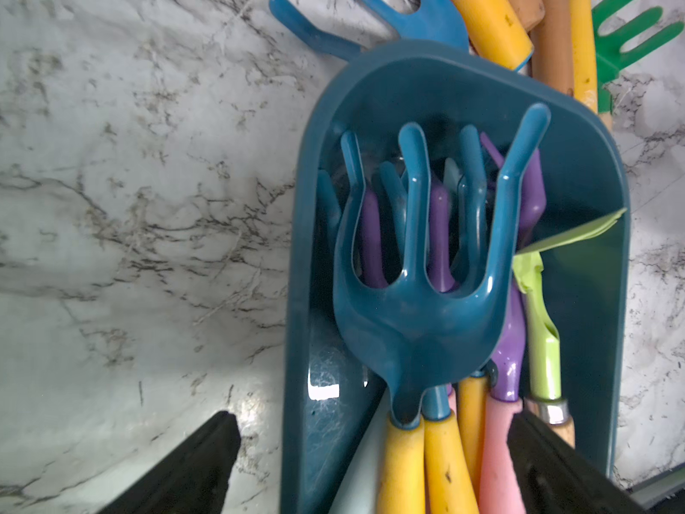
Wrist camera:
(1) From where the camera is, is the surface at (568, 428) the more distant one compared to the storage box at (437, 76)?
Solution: Yes.
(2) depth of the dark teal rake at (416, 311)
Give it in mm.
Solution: 112 mm.
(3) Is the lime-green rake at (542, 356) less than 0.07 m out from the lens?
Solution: No.
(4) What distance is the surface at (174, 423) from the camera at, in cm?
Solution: 13.3 cm.
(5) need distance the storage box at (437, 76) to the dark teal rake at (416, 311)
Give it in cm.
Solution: 8.2 cm.
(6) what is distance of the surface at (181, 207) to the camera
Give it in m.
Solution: 0.132 m.
